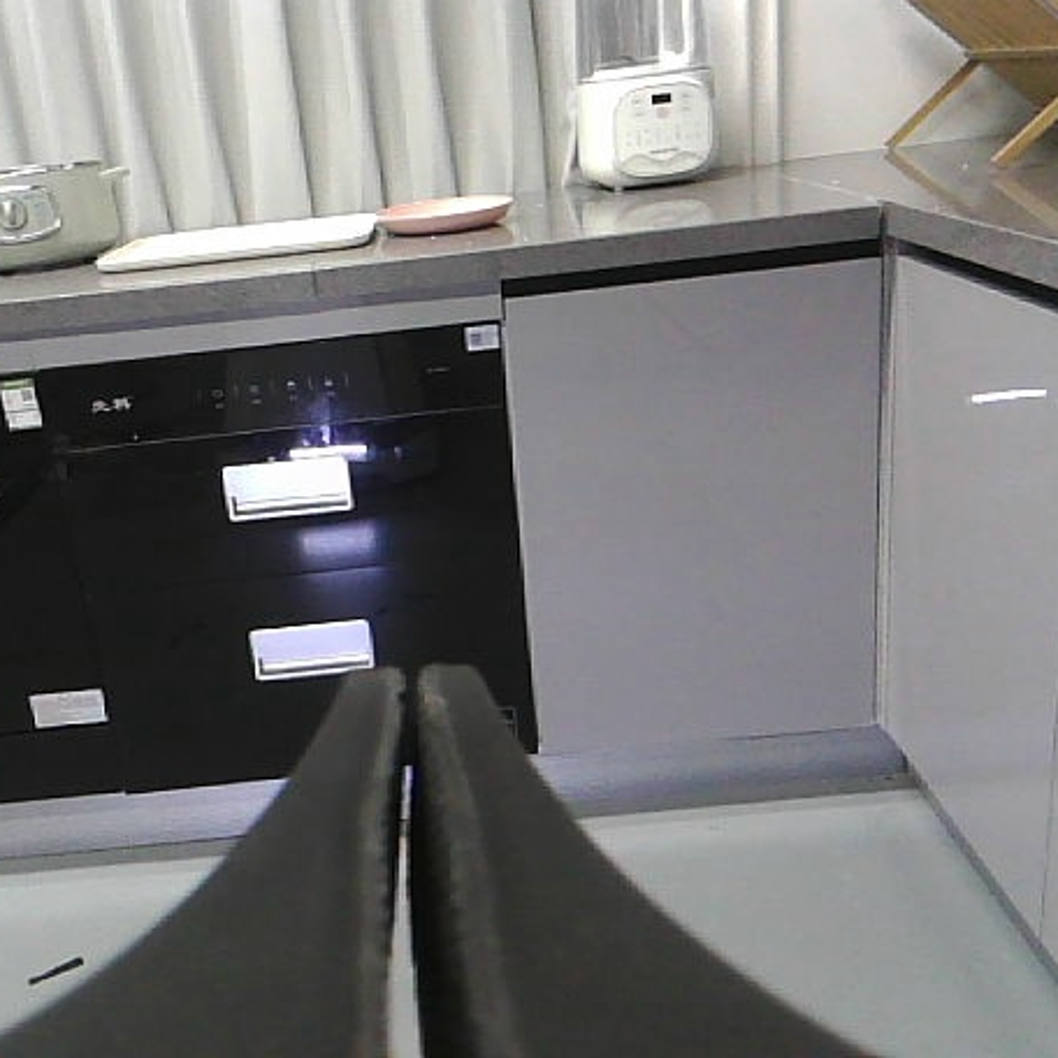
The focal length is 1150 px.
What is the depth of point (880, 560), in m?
1.526
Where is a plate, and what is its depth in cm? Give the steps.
Pixel: (462, 212)
Opposite edges: (379, 222), (506, 209)
Size in the image = √((506 - 379)² + (222 - 209)²) = 128 px
True size ≈ 17.5 cm
Depth = focal length · true size / size in the image = 1150 · 17.5 / 128 = 157.2 cm
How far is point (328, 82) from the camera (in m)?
1.950
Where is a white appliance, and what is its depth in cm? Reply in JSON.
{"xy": [648, 119], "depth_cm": 174.6}
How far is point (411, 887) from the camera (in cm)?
7.9
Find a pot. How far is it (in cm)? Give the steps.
Pixel: (24, 216)
Opposite edges: (18, 169), (31, 265)
Size in the image = √((31 - 18)² + (265 - 169)²) = 97 px
True size ≈ 13.1 cm
Depth = focal length · true size / size in the image = 1150 · 13.1 / 97 = 155.3 cm
